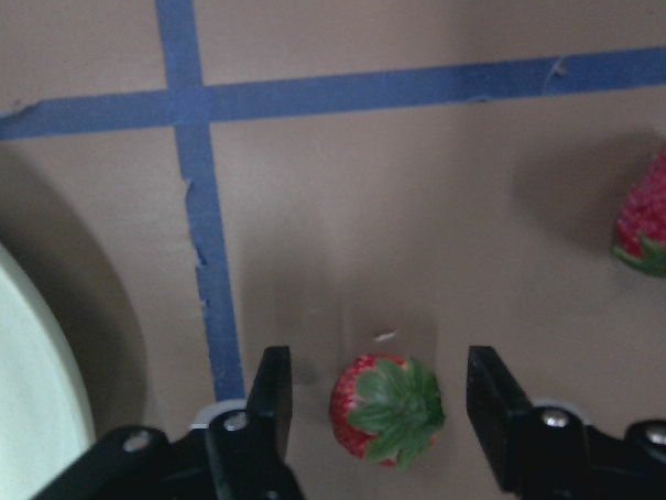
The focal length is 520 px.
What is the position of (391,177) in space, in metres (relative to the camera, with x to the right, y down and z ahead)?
(0.016, -0.020, 0.144)

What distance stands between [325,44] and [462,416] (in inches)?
4.72

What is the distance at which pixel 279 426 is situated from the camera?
13.4 cm

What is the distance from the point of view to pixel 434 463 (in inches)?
6.68

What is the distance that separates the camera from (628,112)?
138mm

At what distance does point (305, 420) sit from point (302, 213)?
0.223ft

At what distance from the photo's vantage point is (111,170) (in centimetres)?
14.5

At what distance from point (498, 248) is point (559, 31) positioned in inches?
2.35

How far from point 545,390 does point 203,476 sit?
0.117m

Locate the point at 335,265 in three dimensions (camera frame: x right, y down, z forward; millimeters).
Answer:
(1, 5, 152)

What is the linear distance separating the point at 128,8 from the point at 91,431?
114 mm

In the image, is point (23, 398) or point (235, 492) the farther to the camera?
point (23, 398)

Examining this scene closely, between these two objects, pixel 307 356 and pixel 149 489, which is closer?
pixel 149 489

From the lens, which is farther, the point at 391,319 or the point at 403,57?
the point at 391,319

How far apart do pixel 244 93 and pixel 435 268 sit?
73 mm

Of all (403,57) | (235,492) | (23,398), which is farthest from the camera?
(23,398)

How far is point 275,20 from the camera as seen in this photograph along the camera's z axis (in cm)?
13.4

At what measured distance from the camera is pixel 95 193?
0.147 m

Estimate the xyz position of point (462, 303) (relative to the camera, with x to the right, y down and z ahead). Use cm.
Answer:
(3.9, 1.6, 15.4)

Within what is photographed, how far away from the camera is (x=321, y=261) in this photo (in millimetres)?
151

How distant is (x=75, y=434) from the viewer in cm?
14.3

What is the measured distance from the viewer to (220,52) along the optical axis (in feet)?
0.448

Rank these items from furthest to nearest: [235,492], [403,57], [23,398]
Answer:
[23,398]
[403,57]
[235,492]
